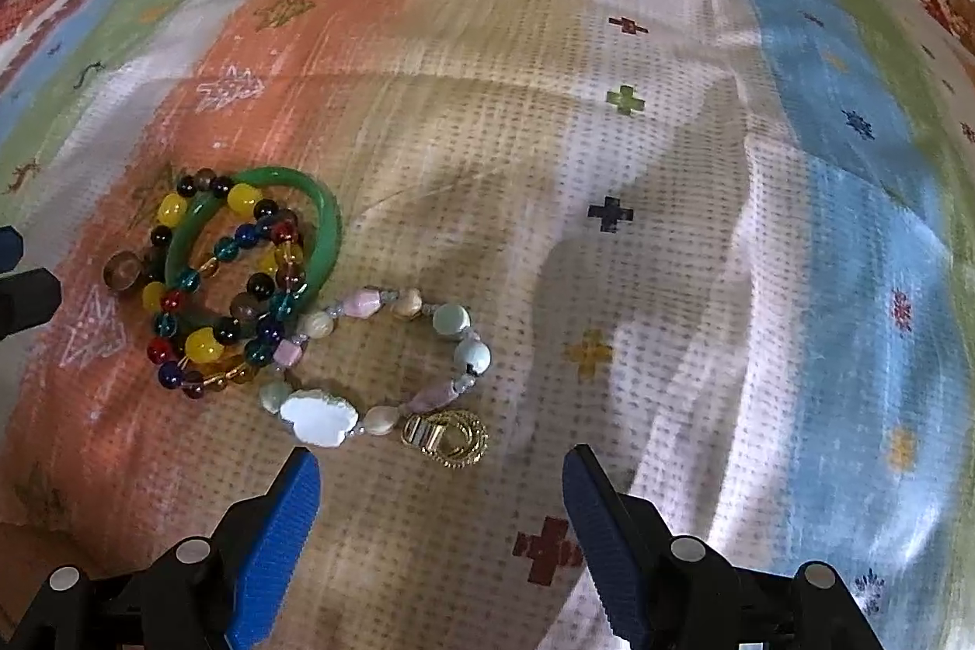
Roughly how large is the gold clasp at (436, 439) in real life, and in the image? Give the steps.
True size ≈ 2.6 cm
Endpoints: (400, 439), (487, 439)
Apparent size = 487 - 400 = 87 px
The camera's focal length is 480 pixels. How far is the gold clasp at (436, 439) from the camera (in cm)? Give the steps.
Distance from the camera = focal length · true size / apparent size = 480 · 2.6 / 87 = 14.3 cm
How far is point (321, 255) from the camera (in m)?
0.16
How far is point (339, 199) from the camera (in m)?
0.17
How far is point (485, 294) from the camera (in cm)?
15.2
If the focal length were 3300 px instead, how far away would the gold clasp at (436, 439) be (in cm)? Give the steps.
Distance from the camera = focal length · true size / apparent size = 3300 · 2.6 / 87 = 98.6 cm
